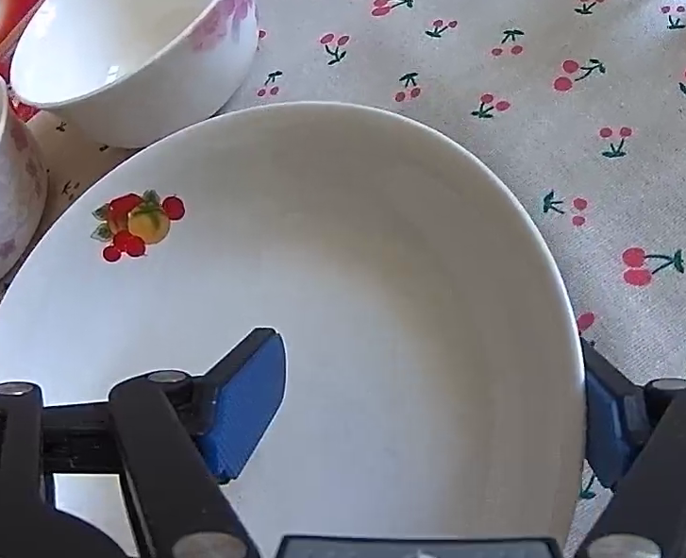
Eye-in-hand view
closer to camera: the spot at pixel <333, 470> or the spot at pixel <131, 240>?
spot at pixel <333, 470>

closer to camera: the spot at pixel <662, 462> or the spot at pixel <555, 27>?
spot at pixel <662, 462>

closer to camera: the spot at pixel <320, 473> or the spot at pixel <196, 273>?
spot at pixel <320, 473>

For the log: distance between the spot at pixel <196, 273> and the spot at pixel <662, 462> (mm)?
142

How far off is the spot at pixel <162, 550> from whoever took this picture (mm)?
61

